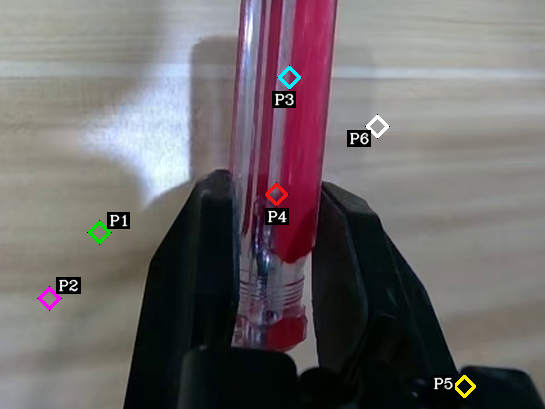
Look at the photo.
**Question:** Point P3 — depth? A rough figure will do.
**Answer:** 103 millimetres

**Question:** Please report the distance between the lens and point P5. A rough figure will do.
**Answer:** 68 millimetres

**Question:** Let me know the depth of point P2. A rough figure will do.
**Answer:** 134 millimetres

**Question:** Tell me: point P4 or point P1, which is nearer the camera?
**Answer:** point P4

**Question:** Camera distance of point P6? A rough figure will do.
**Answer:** 162 millimetres

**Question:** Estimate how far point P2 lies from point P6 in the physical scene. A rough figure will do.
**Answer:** 109 millimetres

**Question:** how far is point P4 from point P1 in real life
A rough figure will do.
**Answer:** 57 millimetres

